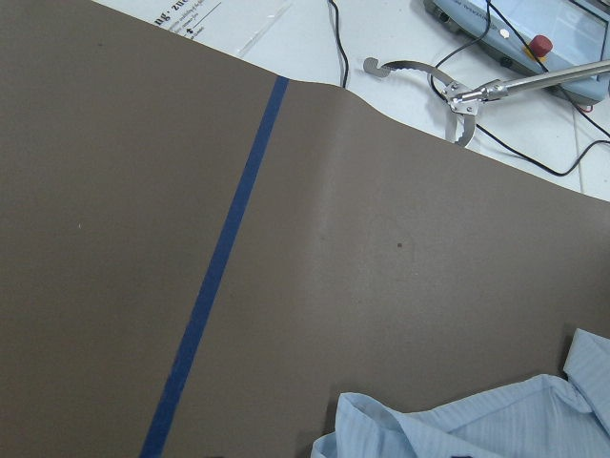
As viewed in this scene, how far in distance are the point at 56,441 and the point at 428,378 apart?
0.703 ft

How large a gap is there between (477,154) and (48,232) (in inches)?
13.21

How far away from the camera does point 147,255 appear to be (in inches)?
10.60

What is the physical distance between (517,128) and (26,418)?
60.4 centimetres

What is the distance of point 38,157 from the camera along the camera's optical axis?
276 millimetres

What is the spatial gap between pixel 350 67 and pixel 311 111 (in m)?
0.222

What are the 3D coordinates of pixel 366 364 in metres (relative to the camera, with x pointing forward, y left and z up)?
(0.280, -0.039, -0.083)

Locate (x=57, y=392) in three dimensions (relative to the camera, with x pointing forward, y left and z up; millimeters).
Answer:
(226, 127, -82)

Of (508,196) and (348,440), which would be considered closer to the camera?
(348,440)

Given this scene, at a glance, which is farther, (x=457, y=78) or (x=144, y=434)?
(x=457, y=78)

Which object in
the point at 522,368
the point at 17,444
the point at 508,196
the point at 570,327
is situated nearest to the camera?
the point at 17,444

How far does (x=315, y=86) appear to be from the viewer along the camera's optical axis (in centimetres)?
36.8

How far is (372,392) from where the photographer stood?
27.3cm

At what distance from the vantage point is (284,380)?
261 mm

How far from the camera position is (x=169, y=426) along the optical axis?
23.4 cm

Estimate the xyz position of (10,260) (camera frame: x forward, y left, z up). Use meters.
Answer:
(0.246, 0.164, -0.016)

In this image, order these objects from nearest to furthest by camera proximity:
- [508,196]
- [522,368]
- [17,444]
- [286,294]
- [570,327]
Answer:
[17,444]
[286,294]
[522,368]
[570,327]
[508,196]

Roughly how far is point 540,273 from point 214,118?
281mm

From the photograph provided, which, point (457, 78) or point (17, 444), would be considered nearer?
point (17, 444)

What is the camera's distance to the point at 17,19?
31.4 cm

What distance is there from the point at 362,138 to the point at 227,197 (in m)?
0.126

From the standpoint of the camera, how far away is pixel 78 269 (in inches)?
10.02

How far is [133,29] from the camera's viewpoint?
341mm
